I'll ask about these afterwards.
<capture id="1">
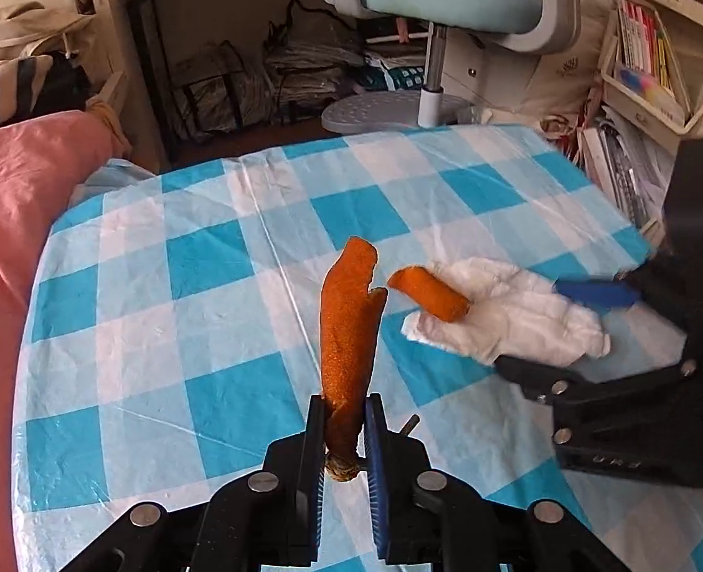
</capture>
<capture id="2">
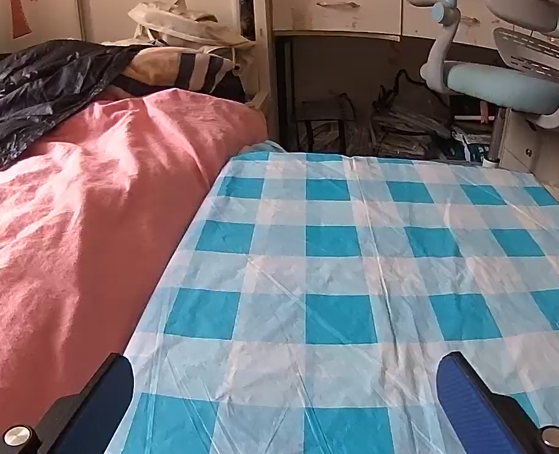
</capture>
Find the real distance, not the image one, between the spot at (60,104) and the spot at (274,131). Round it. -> 84 cm
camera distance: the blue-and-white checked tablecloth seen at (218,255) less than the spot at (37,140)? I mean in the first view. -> yep
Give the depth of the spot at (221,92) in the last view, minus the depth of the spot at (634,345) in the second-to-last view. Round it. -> 64 cm
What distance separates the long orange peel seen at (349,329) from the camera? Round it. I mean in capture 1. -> 13 cm
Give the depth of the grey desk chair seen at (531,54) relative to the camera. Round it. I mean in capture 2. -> 64 cm
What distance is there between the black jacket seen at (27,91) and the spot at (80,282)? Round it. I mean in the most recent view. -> 61 cm
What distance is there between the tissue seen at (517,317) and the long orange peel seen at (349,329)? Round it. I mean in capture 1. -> 12 cm
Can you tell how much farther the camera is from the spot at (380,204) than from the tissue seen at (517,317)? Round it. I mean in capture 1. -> 7 cm
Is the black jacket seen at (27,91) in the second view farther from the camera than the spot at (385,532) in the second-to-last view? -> yep
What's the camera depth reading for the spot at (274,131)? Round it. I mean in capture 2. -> 133 cm
